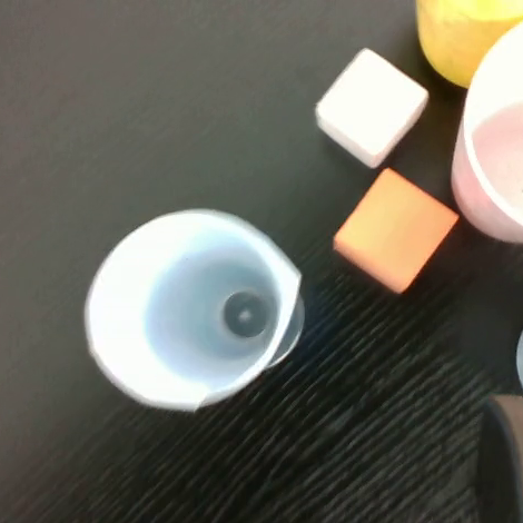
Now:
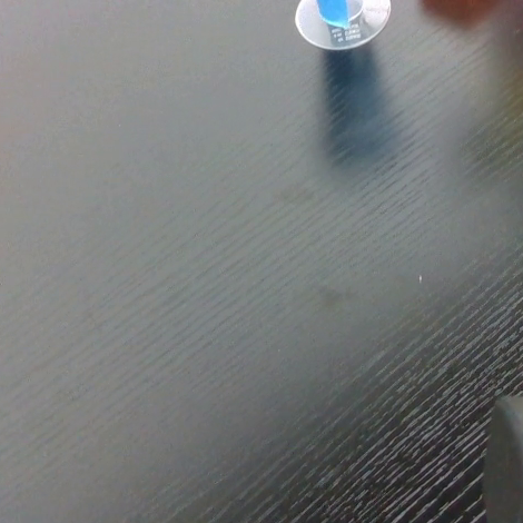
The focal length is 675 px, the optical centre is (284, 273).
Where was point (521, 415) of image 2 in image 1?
on the gripper
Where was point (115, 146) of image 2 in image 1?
out of view
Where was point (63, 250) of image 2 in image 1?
out of view
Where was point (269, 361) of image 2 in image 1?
out of view
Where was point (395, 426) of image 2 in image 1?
out of view
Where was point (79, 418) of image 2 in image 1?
out of view
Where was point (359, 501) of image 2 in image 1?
out of view
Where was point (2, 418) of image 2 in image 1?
out of view
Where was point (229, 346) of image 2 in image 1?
out of view
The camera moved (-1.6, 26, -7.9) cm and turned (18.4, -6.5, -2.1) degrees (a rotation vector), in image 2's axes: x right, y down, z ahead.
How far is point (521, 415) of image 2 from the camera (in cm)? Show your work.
Same point in image 1: it moves with the camera, so can't triangulate
Depth ~ 10.2 cm
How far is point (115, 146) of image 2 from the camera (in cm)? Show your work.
Same point in image 1: out of view, so can't triangulate
Depth ~ 37.8 cm
